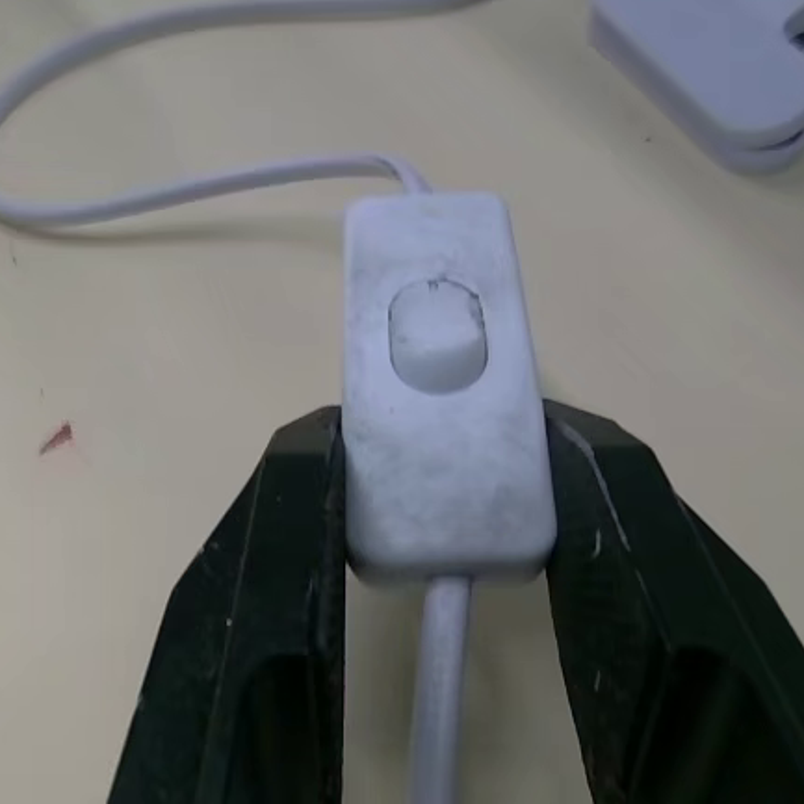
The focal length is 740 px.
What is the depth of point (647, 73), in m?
0.194
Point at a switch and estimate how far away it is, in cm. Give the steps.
Location: (440, 377)
Opposite edges: (389, 339), (483, 331)
Size in the image = √((483 - 389)² + (339 - 331)²) = 94 px
Physical size ≈ 1.1 cm
Distance = focal length · physical size / size in the image = 740 · 1.1 / 94 = 8.7 cm
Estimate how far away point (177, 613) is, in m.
0.065
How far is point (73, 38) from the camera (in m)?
0.203
